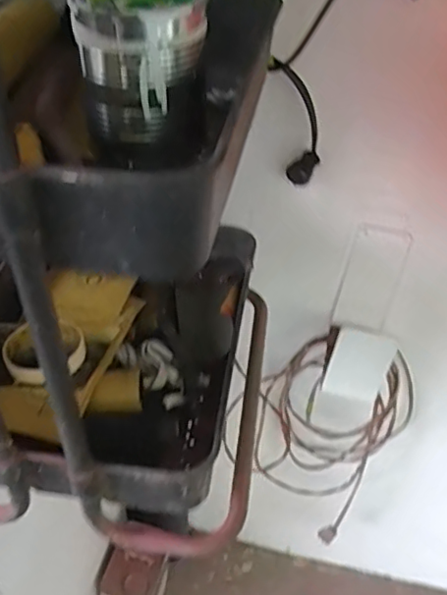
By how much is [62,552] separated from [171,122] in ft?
2.593

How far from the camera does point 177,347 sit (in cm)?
69.8

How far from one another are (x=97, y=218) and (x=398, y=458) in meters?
1.093

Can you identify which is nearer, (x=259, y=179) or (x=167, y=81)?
(x=167, y=81)

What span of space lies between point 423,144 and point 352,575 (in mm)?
1109

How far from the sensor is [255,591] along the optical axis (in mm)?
1428

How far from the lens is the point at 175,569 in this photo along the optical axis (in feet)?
4.787

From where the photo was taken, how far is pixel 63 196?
0.332 metres

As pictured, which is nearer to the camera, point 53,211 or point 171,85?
point 53,211

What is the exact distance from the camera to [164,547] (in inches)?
22.41

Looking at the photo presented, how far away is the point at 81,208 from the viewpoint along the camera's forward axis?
1.101ft

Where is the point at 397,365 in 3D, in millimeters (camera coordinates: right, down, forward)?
(295, 116, 1031)

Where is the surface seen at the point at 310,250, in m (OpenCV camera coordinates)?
(0.139, -0.074, 0.972)

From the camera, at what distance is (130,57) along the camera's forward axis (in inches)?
17.05

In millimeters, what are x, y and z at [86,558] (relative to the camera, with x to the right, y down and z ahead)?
(-258, 492, 1107)

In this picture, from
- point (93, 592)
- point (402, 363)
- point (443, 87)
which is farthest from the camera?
point (93, 592)

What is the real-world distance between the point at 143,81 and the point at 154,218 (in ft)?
0.498

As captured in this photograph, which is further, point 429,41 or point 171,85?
point 429,41

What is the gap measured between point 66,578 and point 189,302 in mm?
598

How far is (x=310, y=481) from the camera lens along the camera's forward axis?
1.204 meters

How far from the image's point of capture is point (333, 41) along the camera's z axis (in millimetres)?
733

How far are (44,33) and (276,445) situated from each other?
85.4cm

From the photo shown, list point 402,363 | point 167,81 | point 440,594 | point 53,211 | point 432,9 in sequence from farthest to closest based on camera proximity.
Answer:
point 440,594
point 402,363
point 432,9
point 167,81
point 53,211
